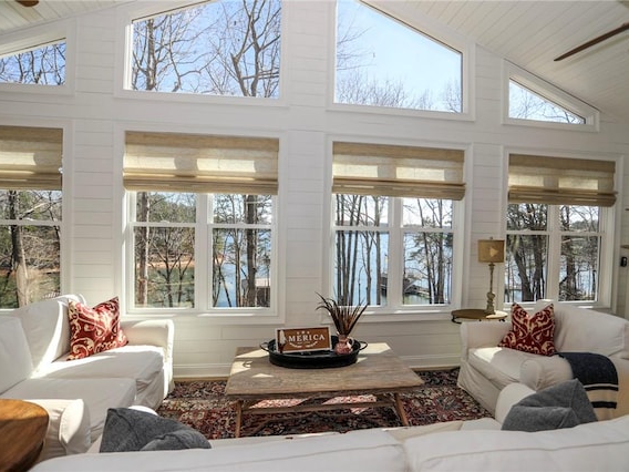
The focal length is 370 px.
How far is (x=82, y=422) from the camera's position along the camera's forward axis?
1.77 meters

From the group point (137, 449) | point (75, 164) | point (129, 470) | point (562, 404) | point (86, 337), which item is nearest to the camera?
point (129, 470)

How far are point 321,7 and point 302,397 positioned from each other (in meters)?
3.73

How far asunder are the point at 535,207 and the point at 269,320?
342 cm

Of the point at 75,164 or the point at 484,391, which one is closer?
the point at 484,391

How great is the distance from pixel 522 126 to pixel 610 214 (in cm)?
164

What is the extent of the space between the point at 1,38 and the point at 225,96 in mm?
2093

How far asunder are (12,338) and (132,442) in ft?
5.91

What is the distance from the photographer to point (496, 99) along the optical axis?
4.23 meters

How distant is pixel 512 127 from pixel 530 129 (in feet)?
0.80

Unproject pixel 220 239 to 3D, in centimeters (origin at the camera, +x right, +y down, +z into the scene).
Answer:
(-99, 4, 399)

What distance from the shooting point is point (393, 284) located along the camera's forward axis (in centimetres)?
421

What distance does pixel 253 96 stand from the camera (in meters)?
3.91

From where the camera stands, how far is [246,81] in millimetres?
3956

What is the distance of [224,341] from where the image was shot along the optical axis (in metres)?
3.88

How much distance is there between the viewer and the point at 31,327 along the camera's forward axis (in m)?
2.69

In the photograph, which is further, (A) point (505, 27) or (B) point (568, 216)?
(B) point (568, 216)

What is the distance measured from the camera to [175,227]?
12.8 feet

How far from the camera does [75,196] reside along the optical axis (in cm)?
368

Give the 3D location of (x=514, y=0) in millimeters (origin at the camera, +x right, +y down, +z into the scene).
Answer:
(1857, -2184, 3432)

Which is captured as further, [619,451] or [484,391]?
[484,391]

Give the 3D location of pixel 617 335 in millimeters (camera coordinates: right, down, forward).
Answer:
(2201, 720, 2668)

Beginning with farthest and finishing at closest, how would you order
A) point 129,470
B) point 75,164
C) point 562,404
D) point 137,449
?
point 75,164 → point 562,404 → point 137,449 → point 129,470
